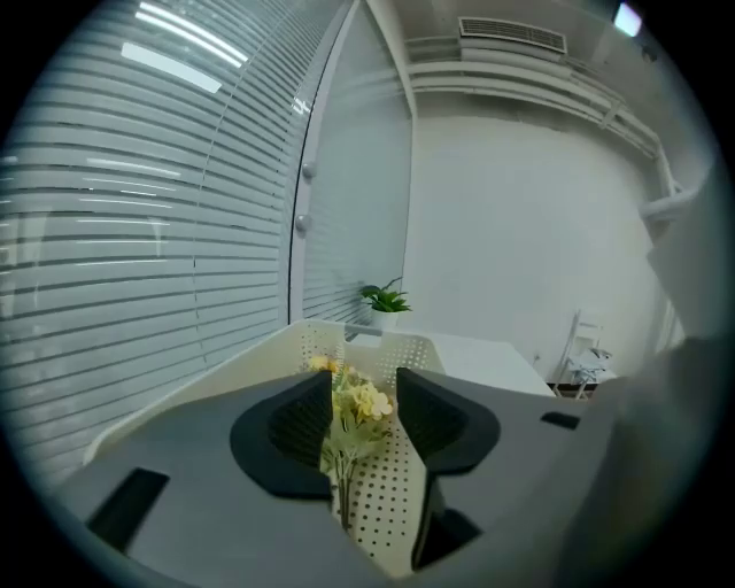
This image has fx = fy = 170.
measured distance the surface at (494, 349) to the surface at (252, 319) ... 72.2 cm.
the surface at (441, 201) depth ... 119.9 cm.
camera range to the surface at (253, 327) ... 25.6 cm.
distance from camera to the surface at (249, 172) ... 20.1 cm.
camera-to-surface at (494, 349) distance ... 52.2 cm.
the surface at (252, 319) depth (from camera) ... 25.3 cm.
